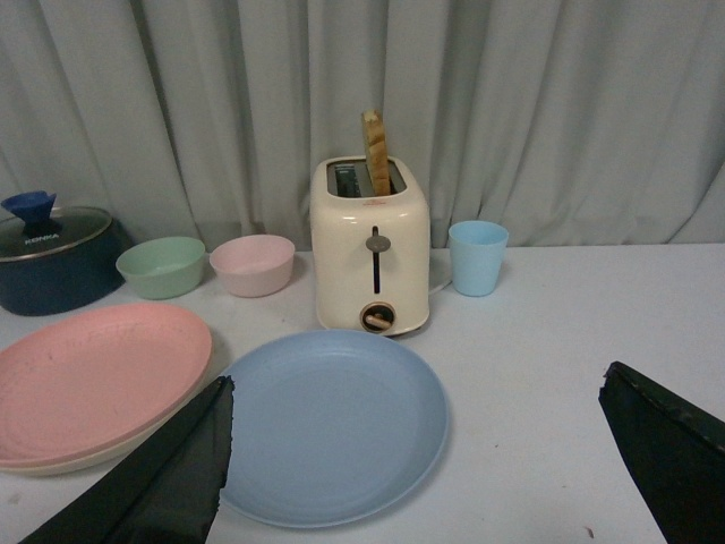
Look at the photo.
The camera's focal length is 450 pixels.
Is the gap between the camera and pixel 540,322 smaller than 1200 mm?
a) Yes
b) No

a

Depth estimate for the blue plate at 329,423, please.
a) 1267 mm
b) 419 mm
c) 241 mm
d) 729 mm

b

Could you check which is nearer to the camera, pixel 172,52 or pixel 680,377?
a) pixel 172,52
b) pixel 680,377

b

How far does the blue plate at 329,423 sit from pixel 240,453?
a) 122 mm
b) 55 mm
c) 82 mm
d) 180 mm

c

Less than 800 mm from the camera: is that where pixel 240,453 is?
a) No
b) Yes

b

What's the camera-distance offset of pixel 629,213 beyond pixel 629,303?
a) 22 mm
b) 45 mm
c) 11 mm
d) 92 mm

d

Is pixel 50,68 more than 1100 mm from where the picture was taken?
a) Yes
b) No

b

